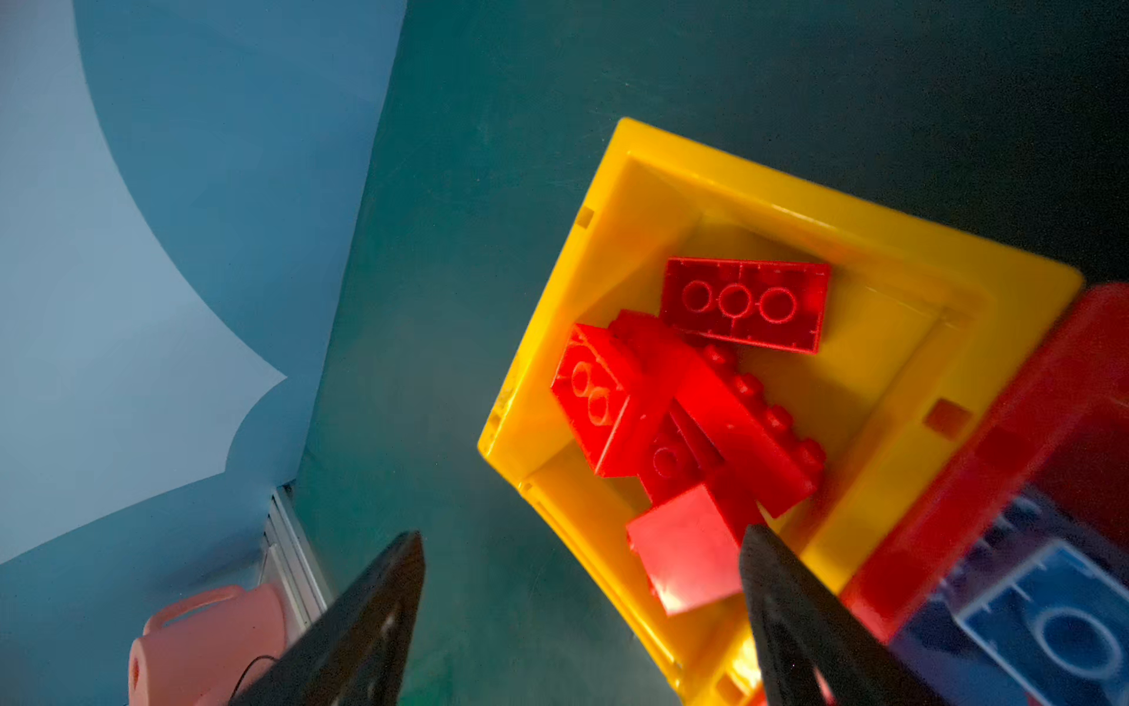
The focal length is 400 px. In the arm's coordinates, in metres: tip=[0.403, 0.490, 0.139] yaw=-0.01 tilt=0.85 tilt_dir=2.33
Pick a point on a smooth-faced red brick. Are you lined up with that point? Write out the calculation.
Smooth-faced red brick: at (689, 563)
Spot straight below the gripper: (681, 482)
Gap right in the image ~ 0.011 m
Gap up in the image ~ -0.018 m
Image right, in the arm's axes = (cos(yaw), sin(yaw)) = (cos(-0.01), sin(-0.01)) = (1.000, -0.010)
Image up, in the arm's axes = (-sin(yaw), cos(yaw)) = (0.010, 1.000)
Move = gap right * image right + gap up * image up = 0.011 * (1.000, -0.010) + (-0.018) * (0.010, 1.000) = (0.011, -0.018) m
New position = tip + move = (0.403, 0.490) + (0.011, -0.018) = (0.414, 0.472) m
Length of the move = sqrt(0.011**2 + (-0.018)**2) = 0.021 m
Lined up (within 0.02 m)? 0.021 >= 0.02, so no
